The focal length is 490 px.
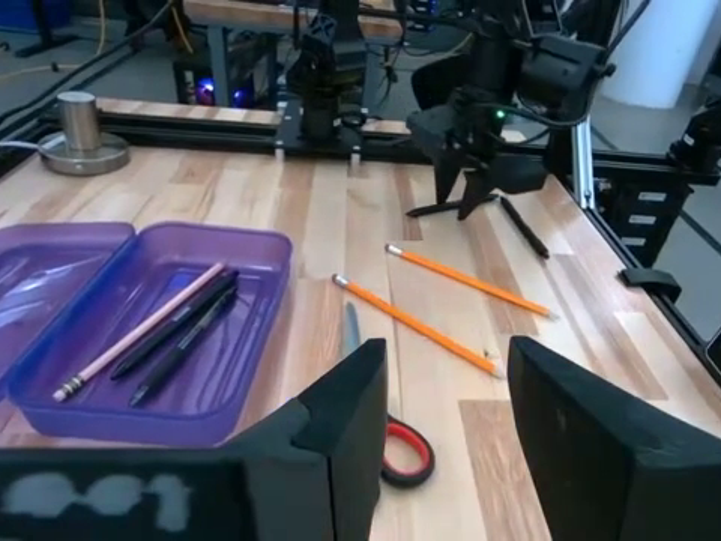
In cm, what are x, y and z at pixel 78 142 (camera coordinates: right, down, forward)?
(-34.2, -15.7, 62.8)

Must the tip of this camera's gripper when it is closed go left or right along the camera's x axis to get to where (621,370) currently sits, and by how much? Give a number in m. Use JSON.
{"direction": "right", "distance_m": 0.203}

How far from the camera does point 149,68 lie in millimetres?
3999

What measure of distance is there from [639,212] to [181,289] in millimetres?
705

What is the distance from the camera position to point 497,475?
0.31 meters

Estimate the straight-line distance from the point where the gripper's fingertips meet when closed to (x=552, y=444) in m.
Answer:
0.03

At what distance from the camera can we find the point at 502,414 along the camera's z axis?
353mm

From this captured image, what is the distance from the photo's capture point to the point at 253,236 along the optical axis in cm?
46.7

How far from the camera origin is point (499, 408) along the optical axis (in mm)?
357

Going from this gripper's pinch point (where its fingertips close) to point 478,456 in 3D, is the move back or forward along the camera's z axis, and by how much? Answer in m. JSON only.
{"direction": "forward", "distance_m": 0.215}

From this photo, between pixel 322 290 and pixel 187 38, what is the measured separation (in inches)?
105.32

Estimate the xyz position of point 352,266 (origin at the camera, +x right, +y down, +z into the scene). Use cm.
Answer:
(-0.7, -0.4, 49.8)

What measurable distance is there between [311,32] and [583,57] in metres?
0.34

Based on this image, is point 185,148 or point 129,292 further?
point 185,148

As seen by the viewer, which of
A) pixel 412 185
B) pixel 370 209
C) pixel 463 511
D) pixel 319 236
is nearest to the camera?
pixel 463 511

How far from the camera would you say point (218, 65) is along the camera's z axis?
6.914 ft

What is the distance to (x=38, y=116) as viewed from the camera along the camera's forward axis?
0.71 m

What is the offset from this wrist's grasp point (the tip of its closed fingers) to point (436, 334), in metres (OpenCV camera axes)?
(0.045, 0.035, 0.307)

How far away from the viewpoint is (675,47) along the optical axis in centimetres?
361.6

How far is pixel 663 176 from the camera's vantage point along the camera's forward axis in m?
0.73

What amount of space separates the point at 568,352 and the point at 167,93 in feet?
12.05

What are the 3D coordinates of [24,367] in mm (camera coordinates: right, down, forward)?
(-213, 62, 330)

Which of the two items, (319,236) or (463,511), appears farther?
(319,236)

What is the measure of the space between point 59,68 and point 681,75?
4.81m

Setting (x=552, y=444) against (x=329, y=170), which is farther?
(x=329, y=170)

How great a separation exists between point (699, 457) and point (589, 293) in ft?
1.55

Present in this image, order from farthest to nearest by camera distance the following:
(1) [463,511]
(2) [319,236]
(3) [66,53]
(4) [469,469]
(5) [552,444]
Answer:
1. (3) [66,53]
2. (2) [319,236]
3. (4) [469,469]
4. (1) [463,511]
5. (5) [552,444]
